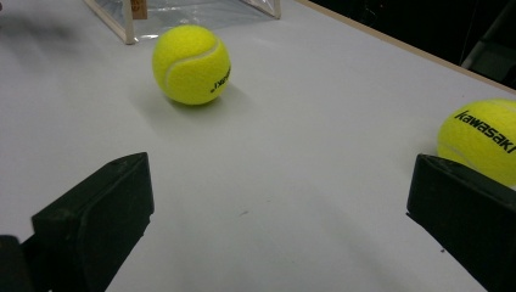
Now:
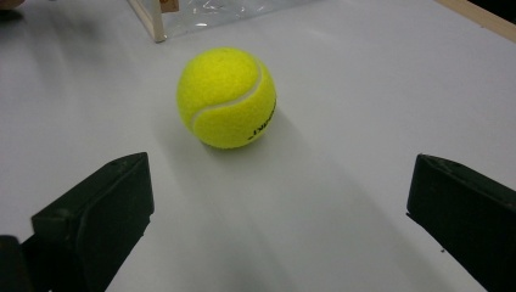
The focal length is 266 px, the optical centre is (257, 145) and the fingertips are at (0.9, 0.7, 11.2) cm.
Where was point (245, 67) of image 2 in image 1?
[206, 35]
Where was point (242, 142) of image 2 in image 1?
[206, 96]
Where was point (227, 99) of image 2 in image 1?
[193, 54]
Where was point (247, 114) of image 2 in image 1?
[209, 67]
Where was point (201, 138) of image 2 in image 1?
[172, 93]
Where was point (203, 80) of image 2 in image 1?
[175, 42]
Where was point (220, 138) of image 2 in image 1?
[189, 87]
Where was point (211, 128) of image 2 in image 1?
[181, 78]
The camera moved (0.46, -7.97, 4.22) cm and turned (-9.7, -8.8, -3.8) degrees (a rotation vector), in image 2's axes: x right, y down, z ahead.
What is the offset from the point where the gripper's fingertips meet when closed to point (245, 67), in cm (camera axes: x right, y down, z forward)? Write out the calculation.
Match in image 1: (206, 35)
Lens distortion: small
Corrected for the turn = (206, 35) rotated by (9.7, 8.8, 3.8) degrees = (254, -22)
Disparity in y = -22 − 67 = -89 px
Pixels from centre = -22 − 145 = -167 px
Depth = (focal length × move down − pixels from centre × move ahead) ÷ disparity = (266 × (-7.97) − (-167) × 4.22) ÷ (-89) = (-2120.02 − (-704.74)) ÷ (-89) = -1415.28 ÷ (-89) = 15.9 cm
Right of the camera = (x − centre x) × depth ÷ focal length = (245 − 257) × 15.9 ÷ 266 = -0.7 cm
Down from the camera = (y − centre y) × depth ÷ focal length = (67 − 145) × 15.9 ÷ 266 = -4.7 cm
Offset = (right, down, depth) − fingertips = (-0.7, -4.7, 15.9) − (0.9, 0.7, 11.2) = (-1.6, -5.4, 4.7) cm
Between the fingers? no
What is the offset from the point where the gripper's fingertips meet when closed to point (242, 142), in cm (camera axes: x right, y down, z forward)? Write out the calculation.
Match in image 1: (206, 96)
Lens distortion: small
Corrected for the turn = (206, 96) rotated by (9.7, 8.8, 3.8) degrees = (251, 47)
Disparity in y = 47 − 142 = -95 px
Pixels from centre = 47 − 145 = -98 px
Depth = (focal length × move down − pixels from centre × move ahead) ÷ disparity = (266 × (-7.97) − (-98) × 4.22) ÷ (-95) = (-2120.02 − (-413.56)) ÷ (-95) = -1706.46 ÷ (-95) = 18.0 cm
Right of the camera = (x − centre x) × depth ÷ focal length = (242 − 257) × 18.0 ÷ 266 = -1.0 cm
Down from the camera = (y − centre y) × depth ÷ focal length = (142 − 145) × 18.0 ÷ 266 = -0.2 cm
Offset = (right, down, depth) − fingertips = (-1.0, -0.2, 18.0) − (0.9, 0.7, 11.2) = (-1.9, -0.9, 6.8) cm
Between the fingers? no
